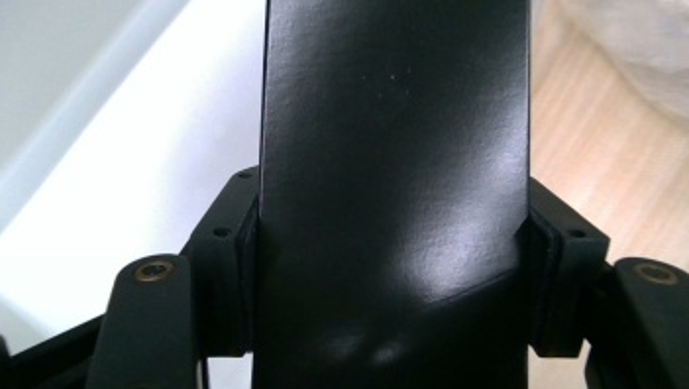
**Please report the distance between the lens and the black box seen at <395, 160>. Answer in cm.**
Somewhere near 8.8 cm.

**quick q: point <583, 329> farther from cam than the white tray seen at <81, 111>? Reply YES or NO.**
NO

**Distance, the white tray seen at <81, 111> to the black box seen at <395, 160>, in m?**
The distance is about 0.221 m.

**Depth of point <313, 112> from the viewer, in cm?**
About 9.0 cm.

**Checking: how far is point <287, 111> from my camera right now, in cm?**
Its depth is about 9.0 cm.

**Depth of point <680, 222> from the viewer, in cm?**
Depth: 21.8 cm.

